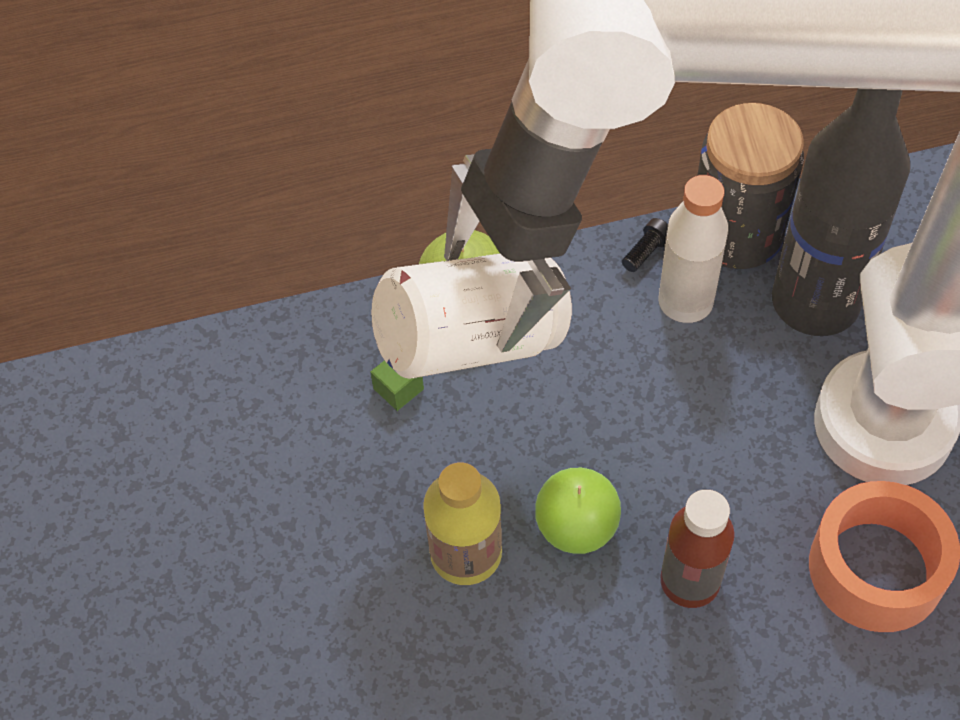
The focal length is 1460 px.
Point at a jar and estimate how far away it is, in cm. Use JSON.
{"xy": [456, 315], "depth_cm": 99.6}
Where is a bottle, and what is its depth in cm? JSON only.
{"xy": [694, 252], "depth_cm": 114.9}
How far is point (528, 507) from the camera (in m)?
1.150
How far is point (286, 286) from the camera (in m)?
2.174
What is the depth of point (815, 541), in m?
1.097
